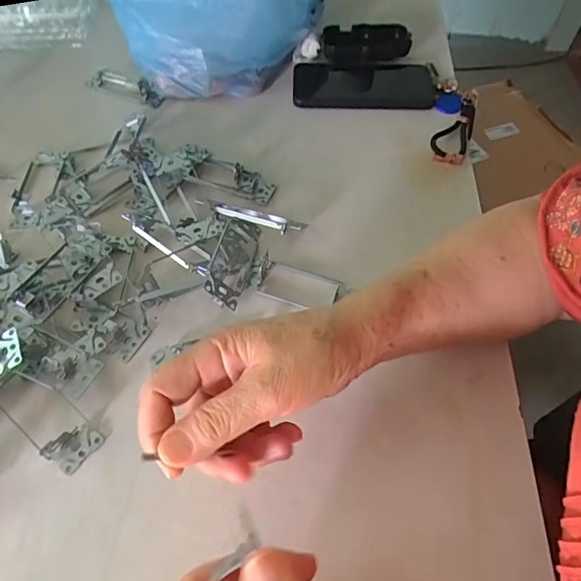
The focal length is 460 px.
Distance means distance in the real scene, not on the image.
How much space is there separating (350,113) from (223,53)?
16.0 centimetres

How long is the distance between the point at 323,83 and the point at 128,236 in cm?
36.6

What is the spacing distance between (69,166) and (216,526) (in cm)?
38.7

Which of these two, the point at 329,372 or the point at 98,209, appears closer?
the point at 329,372

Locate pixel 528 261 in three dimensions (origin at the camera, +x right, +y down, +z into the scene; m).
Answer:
(0.173, -0.021, 0.335)

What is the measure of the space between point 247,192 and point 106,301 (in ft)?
0.57

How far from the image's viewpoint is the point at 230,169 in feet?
1.59

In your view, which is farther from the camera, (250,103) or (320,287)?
(250,103)

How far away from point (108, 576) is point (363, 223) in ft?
1.19

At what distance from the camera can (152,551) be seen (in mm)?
300

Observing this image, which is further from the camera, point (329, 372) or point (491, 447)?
point (491, 447)

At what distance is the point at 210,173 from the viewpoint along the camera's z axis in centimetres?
49.4

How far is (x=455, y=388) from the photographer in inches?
13.95

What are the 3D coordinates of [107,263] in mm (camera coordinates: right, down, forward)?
(-158, -23, 398)

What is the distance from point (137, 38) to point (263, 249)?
12.19 inches

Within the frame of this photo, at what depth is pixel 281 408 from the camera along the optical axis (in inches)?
9.72

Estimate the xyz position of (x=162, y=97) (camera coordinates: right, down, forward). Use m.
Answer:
(-0.154, -0.233, 0.554)

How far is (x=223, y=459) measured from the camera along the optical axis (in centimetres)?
25.8

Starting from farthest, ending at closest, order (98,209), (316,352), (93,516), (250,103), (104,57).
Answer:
(104,57)
(250,103)
(98,209)
(93,516)
(316,352)

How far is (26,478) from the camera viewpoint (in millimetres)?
321

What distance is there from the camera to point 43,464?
1.069 feet

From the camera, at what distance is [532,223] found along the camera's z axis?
36.3 cm

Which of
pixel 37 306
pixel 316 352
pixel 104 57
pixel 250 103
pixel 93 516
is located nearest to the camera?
pixel 316 352
